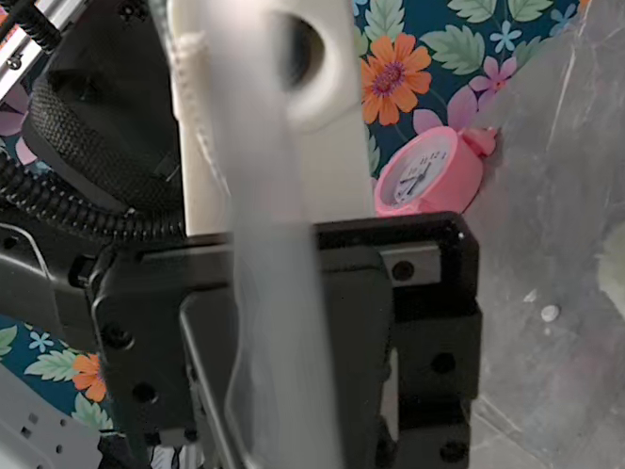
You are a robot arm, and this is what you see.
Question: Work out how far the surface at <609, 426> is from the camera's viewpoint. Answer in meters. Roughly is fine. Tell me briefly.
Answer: The surface at <609, 426> is at a depth of 0.38 m.

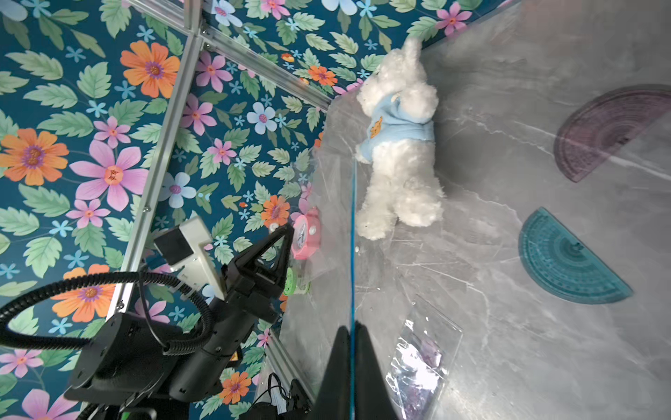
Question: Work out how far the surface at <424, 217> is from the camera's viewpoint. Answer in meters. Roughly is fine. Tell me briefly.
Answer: The surface at <424, 217> is at a depth of 0.29 m.

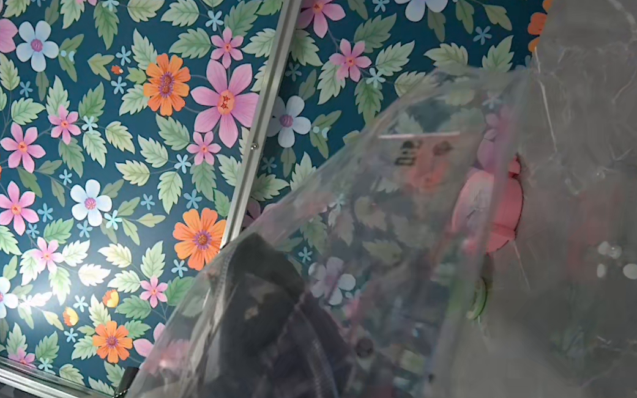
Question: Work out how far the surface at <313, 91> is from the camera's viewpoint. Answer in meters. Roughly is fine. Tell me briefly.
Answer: The surface at <313, 91> is at a depth of 0.76 m.

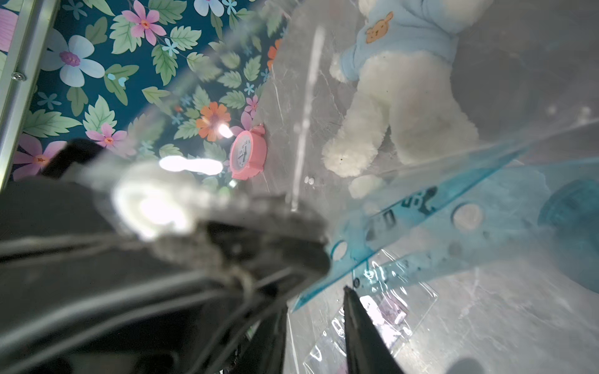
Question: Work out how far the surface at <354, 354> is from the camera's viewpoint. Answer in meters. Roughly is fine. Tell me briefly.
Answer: The surface at <354, 354> is at a depth of 0.08 m.

